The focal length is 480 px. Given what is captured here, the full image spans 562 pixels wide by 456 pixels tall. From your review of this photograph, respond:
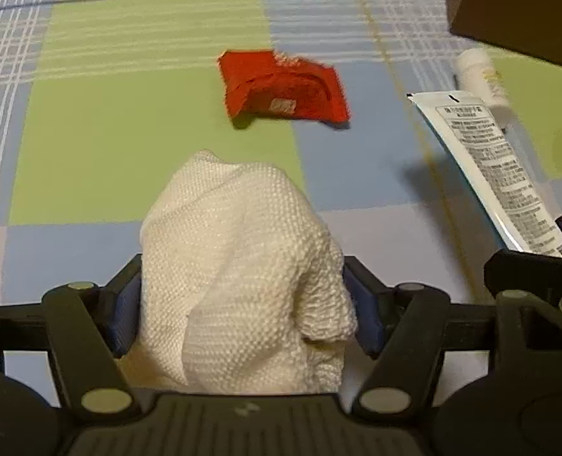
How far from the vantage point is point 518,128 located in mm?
263

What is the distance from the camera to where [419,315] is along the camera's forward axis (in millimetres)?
94

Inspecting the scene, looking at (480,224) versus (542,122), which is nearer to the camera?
(480,224)

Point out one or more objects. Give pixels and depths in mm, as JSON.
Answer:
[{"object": "white knitted cloth", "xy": [241, 273], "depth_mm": 111}, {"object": "red packet", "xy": [283, 92], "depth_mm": 235}]

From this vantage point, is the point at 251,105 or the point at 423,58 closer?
the point at 251,105

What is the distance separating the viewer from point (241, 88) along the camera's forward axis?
0.233m

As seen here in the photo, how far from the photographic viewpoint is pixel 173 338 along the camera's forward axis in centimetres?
11.6

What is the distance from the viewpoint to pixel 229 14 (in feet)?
0.926

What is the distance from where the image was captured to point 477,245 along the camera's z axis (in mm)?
228

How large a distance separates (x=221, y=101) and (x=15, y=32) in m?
0.154

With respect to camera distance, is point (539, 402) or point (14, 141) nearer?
point (539, 402)

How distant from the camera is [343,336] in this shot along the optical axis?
11.9 cm

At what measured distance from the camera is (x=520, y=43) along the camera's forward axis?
0.943ft

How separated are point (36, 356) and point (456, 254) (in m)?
0.199

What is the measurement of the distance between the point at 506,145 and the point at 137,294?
160 millimetres

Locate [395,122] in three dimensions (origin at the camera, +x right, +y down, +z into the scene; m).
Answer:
(0.065, -0.058, 0.257)

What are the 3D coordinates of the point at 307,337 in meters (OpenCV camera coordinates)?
(0.007, 0.027, 0.116)

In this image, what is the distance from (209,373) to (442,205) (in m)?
0.169
